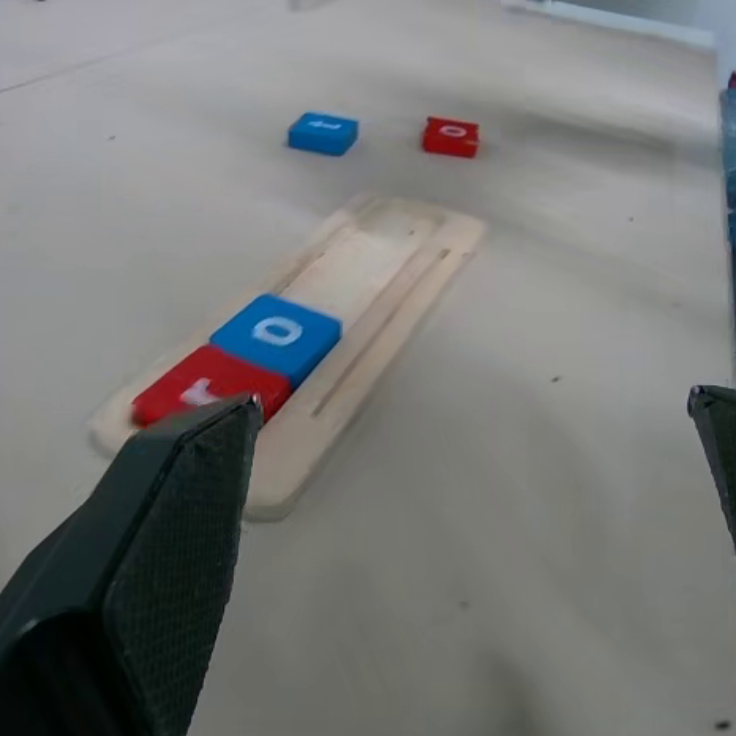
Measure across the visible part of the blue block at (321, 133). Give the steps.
Actual size ≈ 3.2 cm
Opposite edges: (290, 127), (354, 140)
Apparent size = √((354 − 290)² + (140 − 127)²) = 65 px
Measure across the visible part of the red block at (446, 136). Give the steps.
Actual size ≈ 3.1 cm
Opposite edges: (422, 133), (480, 141)
Apparent size = √((480 − 422)² + (141 − 133)²) = 59 px
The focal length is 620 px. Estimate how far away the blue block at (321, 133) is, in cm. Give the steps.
Depth = focal length × actual size / apparent size = 620 × 3.2 / 65 = 30.5 cm
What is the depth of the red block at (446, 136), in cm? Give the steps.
Depth = focal length × actual size / apparent size = 620 × 3.1 / 59 = 32.6 cm
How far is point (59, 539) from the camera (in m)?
0.06
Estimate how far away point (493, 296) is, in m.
0.24
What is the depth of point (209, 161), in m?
0.29
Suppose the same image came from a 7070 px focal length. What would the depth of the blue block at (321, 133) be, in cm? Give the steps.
Depth = focal length × actual size / apparent size = 7070 × 3.2 / 65 = 348.1 cm
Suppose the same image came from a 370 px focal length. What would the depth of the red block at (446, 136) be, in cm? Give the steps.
Depth = focal length × actual size / apparent size = 370 × 3.1 / 59 = 19.4 cm
